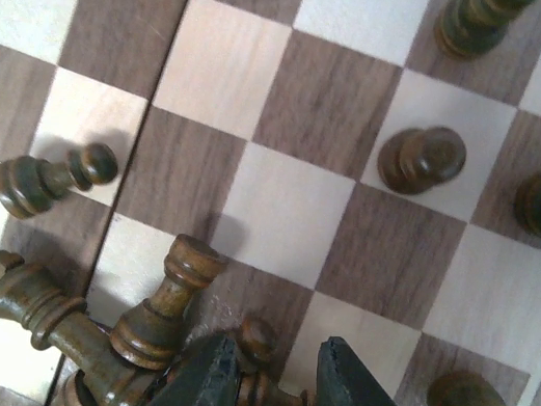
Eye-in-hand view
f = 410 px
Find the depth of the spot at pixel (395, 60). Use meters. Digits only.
0.102

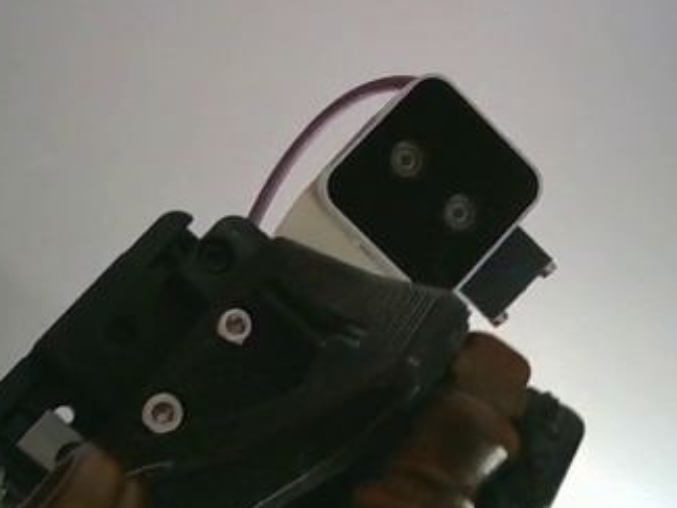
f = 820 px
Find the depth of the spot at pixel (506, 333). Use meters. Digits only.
0.823

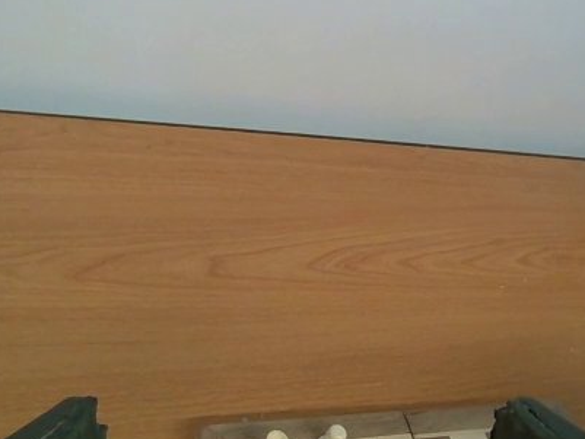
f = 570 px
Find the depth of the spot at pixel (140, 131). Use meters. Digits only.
0.587

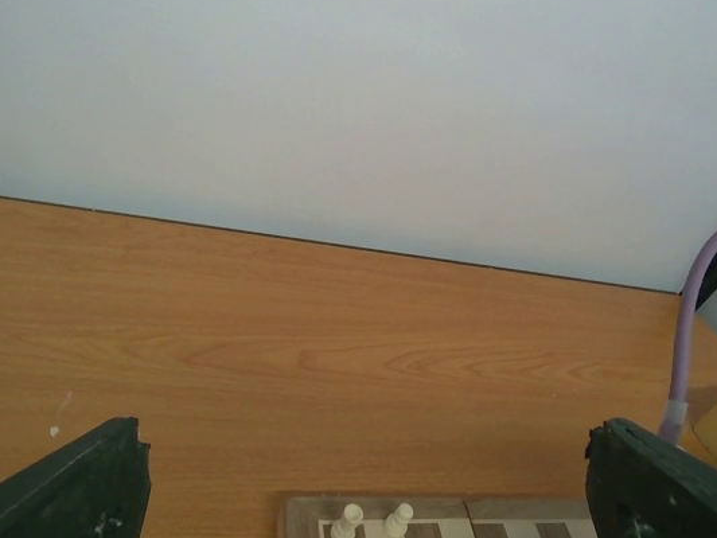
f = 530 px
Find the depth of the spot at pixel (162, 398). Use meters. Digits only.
0.434

